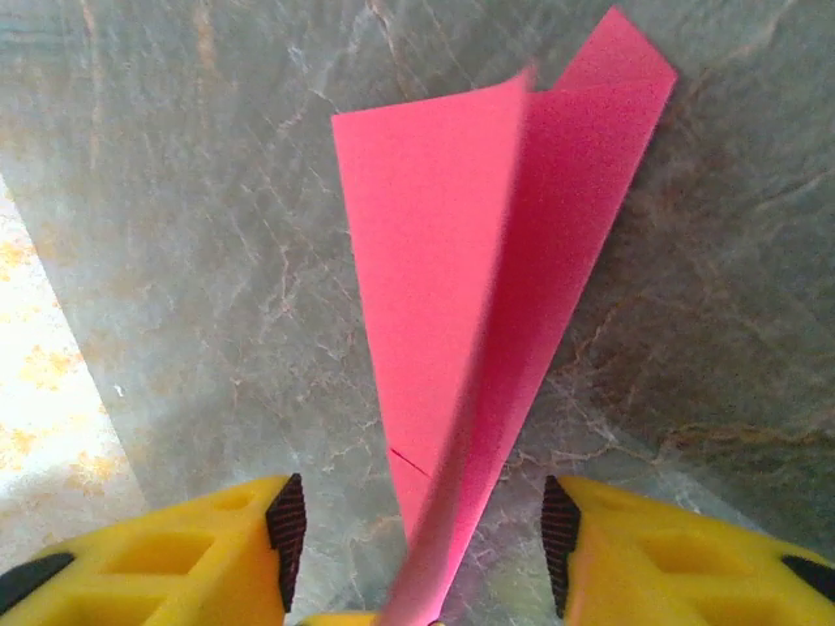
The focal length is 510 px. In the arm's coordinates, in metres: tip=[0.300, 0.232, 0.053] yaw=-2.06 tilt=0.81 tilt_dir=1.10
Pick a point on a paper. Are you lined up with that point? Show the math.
Paper: pixel (485, 194)
Where the gripper would land if lowered straight down: (537, 416)
Gap right in the image ≈ -0.014 m
Gap up in the image ≈ 0.049 m
Image right, in the arm's axes = (cos(yaw), sin(yaw)) = (cos(-2.06), sin(-2.06)) = (-0.470, -0.883)
Image up, in the arm's axes = (-sin(yaw), cos(yaw)) = (0.883, -0.470)
Move = gap right * image right + gap up * image up = -0.014 * (-0.470, -0.883) + 0.049 * (0.883, -0.470) = (0.050, -0.011) m
Target = tip + move = (0.300, 0.232) + (0.050, -0.011) = (0.350, 0.221) m
Distance to move = sqrt(0.050^2 + (-0.011)^2) = 0.051 m
Lined up (within 0.02 m)? 0.051 >= 0.02, so no
